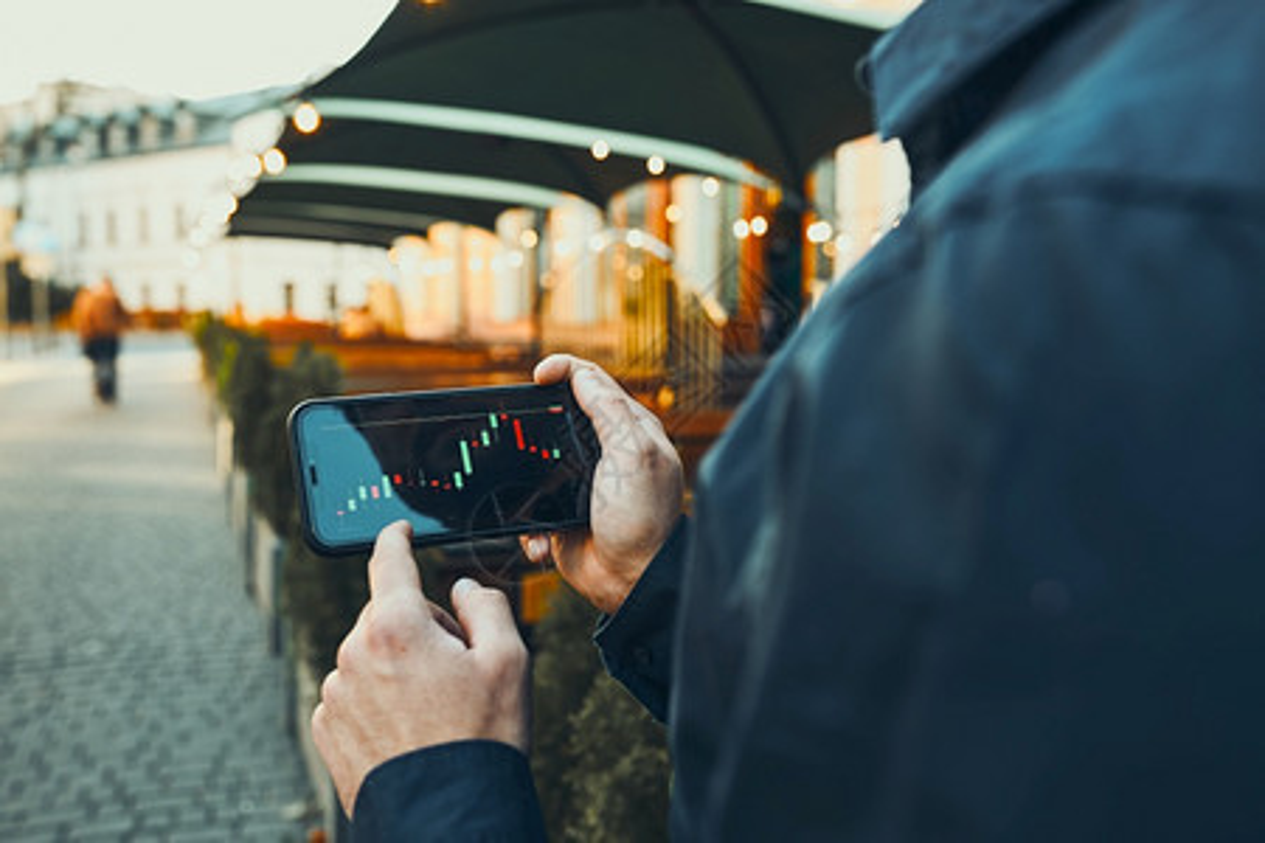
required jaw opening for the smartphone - 74 millimetres.
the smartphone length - 146 millimetres.
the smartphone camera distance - 874 millimetres.
